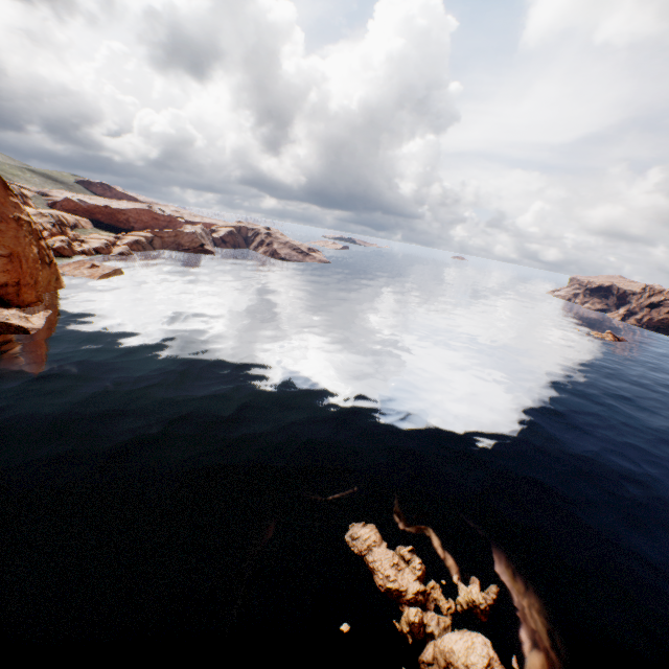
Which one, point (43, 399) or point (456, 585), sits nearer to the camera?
point (456, 585)

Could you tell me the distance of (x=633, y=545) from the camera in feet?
86.2

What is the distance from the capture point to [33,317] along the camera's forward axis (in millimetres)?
46750

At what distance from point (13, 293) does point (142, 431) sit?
37709mm

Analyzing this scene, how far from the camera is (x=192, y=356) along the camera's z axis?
43906 millimetres

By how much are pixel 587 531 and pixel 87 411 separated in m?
44.0

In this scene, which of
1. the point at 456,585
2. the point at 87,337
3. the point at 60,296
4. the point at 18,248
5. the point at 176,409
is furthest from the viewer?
the point at 60,296

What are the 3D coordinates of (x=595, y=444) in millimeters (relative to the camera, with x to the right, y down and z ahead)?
(30968, 13095, 39719)

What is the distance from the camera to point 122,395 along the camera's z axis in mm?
33625

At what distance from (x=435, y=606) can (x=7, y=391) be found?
131 feet

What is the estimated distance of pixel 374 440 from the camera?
33.5 metres

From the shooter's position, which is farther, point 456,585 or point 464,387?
point 464,387

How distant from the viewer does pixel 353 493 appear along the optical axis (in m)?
26.5

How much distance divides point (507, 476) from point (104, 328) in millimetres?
53636

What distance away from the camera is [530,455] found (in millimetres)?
35500

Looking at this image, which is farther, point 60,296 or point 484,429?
point 60,296

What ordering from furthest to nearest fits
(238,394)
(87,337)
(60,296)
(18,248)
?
(60,296) → (18,248) → (87,337) → (238,394)

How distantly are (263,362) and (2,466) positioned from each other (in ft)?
87.9

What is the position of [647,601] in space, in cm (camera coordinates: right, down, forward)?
(2055, 1753, 2195)

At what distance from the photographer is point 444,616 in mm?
19094

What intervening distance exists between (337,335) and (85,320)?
39206 mm

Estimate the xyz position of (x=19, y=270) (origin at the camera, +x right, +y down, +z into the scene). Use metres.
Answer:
(-45.31, -9.24, 48.09)

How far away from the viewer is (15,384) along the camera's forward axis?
32.5 metres
